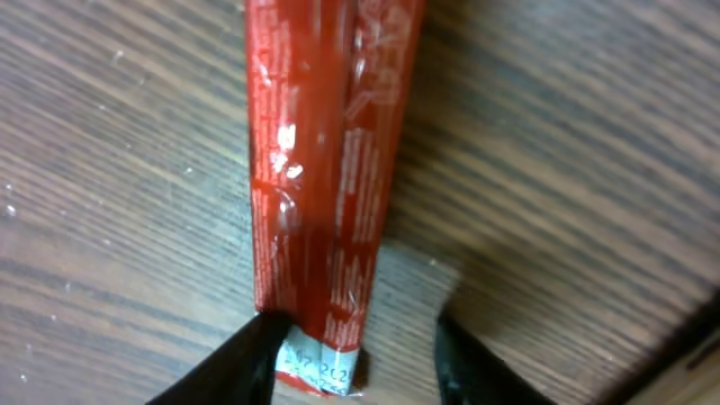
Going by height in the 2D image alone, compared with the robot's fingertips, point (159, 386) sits lower.
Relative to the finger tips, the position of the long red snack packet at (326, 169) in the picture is higher.
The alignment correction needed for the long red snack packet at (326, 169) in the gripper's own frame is 0 inches to the left and 2 inches up.
